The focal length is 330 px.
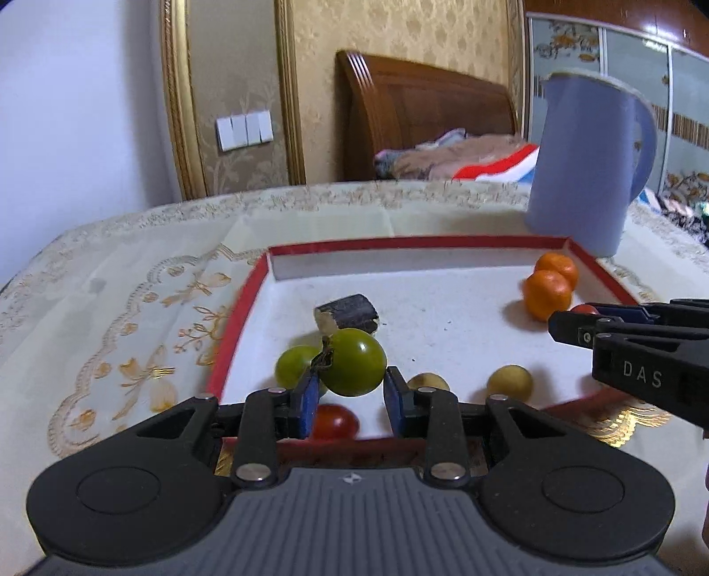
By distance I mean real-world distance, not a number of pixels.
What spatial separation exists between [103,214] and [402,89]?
118.8 centimetres

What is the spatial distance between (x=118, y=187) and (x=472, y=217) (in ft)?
2.808

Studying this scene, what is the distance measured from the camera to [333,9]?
88.0 centimetres

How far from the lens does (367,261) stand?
1.016 ft

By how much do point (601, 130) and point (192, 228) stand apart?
573 millimetres

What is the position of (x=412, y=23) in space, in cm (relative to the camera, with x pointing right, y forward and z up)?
(29.1, 118.1, 130.1)

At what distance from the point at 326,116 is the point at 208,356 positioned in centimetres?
107.9

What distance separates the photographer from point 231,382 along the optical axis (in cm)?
18.9

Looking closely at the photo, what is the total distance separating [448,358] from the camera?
8.82 inches

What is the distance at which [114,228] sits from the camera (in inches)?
19.84

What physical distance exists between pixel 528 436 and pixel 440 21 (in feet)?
6.626

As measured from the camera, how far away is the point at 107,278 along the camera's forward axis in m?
0.342

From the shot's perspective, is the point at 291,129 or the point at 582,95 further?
the point at 291,129

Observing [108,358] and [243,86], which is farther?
[243,86]

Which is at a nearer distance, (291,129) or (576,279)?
(576,279)

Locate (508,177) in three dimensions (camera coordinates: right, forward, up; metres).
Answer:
(0.606, 1.124, 0.452)

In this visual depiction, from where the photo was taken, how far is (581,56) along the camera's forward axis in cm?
208.4

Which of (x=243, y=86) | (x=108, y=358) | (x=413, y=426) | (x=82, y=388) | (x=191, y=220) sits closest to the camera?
(x=413, y=426)

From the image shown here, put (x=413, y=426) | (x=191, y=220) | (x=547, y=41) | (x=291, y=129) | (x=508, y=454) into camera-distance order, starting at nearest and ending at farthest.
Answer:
(x=508, y=454), (x=413, y=426), (x=191, y=220), (x=291, y=129), (x=547, y=41)

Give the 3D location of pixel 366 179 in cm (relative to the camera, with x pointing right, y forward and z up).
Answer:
(5.5, 116.9, 42.1)

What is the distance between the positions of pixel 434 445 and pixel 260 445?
0.040 meters

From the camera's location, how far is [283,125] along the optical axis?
0.925m

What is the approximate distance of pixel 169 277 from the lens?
1.106 ft
